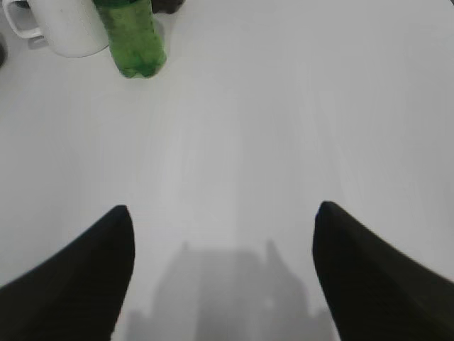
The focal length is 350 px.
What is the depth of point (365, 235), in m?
0.09
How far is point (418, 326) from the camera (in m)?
0.07
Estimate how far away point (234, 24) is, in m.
0.45
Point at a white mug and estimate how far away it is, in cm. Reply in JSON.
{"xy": [67, 27], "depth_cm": 39.7}
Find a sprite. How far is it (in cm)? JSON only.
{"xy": [133, 39], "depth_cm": 35.9}
